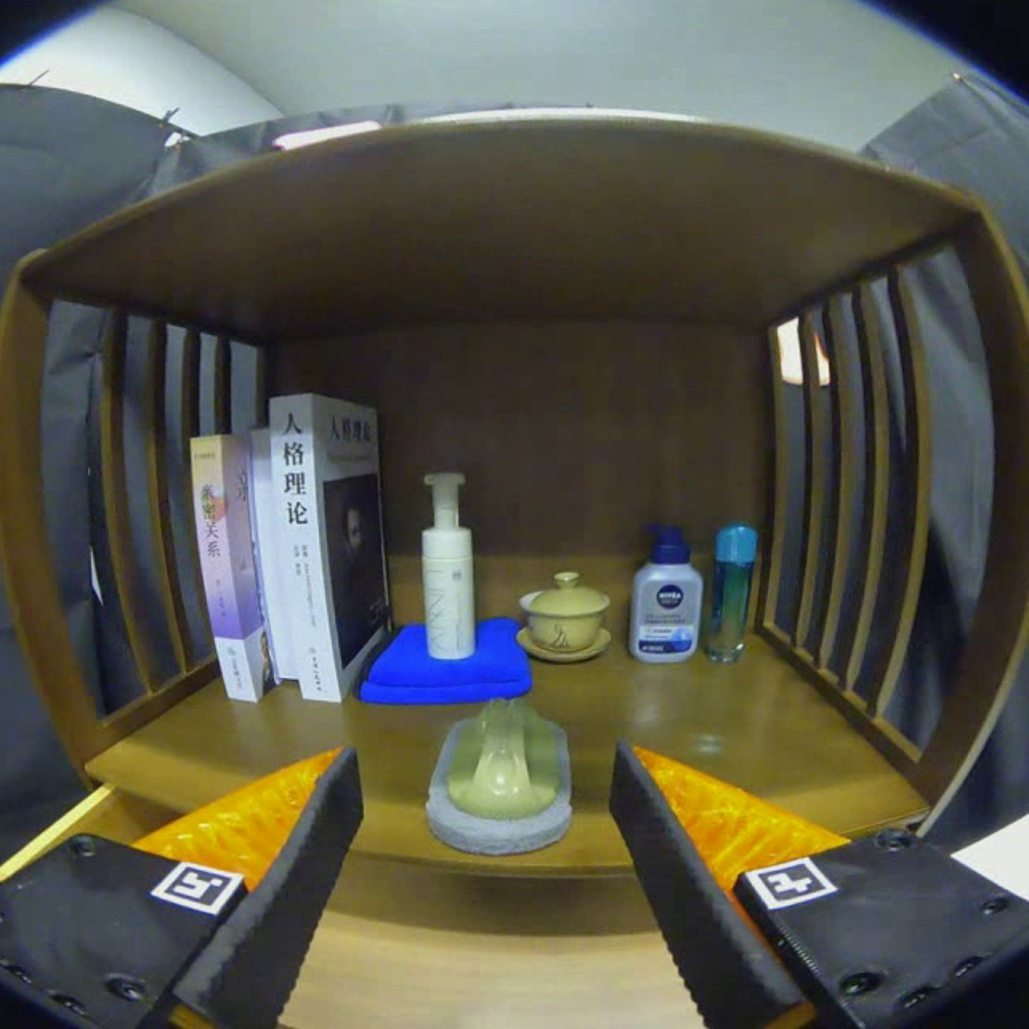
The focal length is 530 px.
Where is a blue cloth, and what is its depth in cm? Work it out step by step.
Location: (412, 678)
Edge pixels: (370, 669), (527, 657)
Size in pixels = √((527 − 370)² + (669 − 657)²) = 157 px
Actual size ≈ 12.8 cm
Depth = focal length × actual size / size in pixels = 530 × 12.8 / 157 = 43.2 cm
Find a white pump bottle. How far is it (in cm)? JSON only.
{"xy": [449, 542], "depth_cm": 43.6}
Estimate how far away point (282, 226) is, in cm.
23.5
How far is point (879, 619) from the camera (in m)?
0.29
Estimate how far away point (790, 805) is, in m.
0.23
